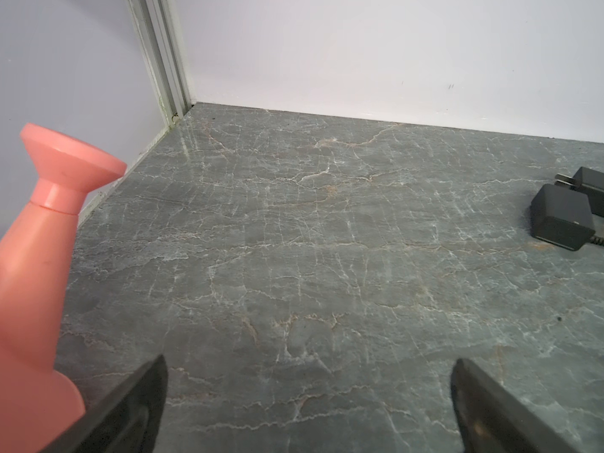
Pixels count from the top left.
| camera range to the spot at pixel (x=37, y=218) | 0.130m. |
| the spot at pixel (x=312, y=109) distance to camera | 0.418m. |
| camera-to-spot at pixel (x=406, y=5) distance | 0.330m. |
| dist the spot at pixel (x=312, y=109) to the spot at pixel (x=440, y=385) | 0.354m. |
| depth reading for the spot at pixel (x=17, y=160) | 0.249m. |
| estimated depth of the spot at pixel (x=440, y=385) | 0.180m. |
| nearer to lens (the spot at pixel (x=47, y=334) / the spot at pixel (x=130, y=71)) | The spot at pixel (x=47, y=334). |
